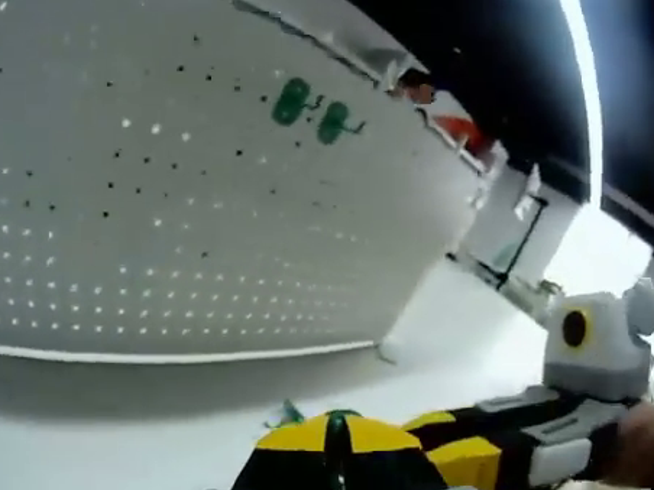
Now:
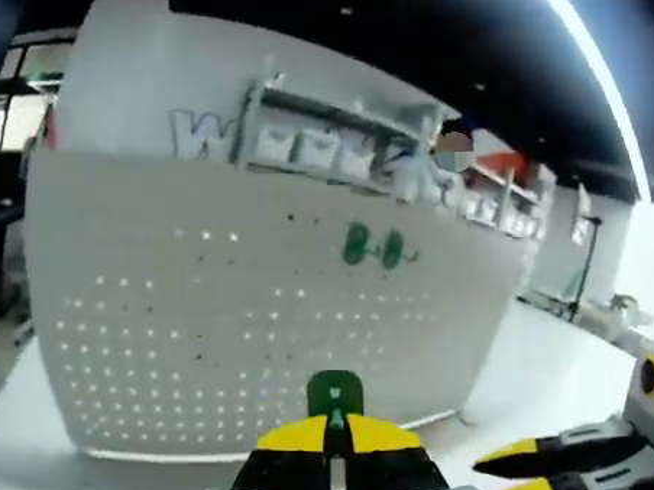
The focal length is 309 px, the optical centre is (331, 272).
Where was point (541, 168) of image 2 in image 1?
[496, 143]
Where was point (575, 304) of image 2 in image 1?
[504, 275]
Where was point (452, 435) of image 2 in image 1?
[369, 368]
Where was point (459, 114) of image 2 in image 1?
[427, 70]
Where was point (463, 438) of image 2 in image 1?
[382, 375]
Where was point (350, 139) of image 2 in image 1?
hidden
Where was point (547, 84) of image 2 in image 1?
[527, 68]
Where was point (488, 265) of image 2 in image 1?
[436, 183]
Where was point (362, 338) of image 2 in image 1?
[279, 224]
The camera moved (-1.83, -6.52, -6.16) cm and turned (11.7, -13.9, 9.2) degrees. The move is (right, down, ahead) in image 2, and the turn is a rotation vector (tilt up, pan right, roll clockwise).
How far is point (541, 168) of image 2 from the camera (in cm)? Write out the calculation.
In image 1: (496, 143)
Lens distortion: too large to triangulate
Depth by eye ≈ 379.0 cm
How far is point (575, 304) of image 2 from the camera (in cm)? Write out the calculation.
In image 1: (504, 275)
Lens distortion: too large to triangulate
Depth by eye ≈ 161.5 cm
